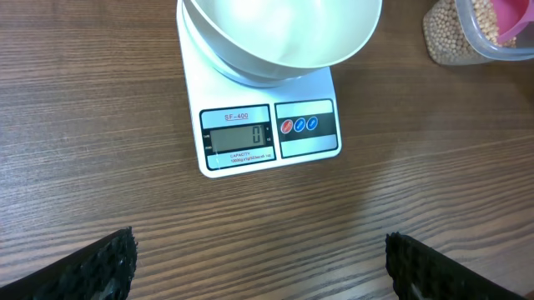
Can you see if the pink scoop at (509, 16) is left of the fingertips? Return JSON.
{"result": false}

Check whether the end effector's approach axis comes within 4 centimeters of the small white scale at (265, 123). Return JSON.
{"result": true}

how far ahead of the gripper tips is the pink scoop at (509, 16) along its axis
Report lengths in centimetres. Return JSON.
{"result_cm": 29.7}

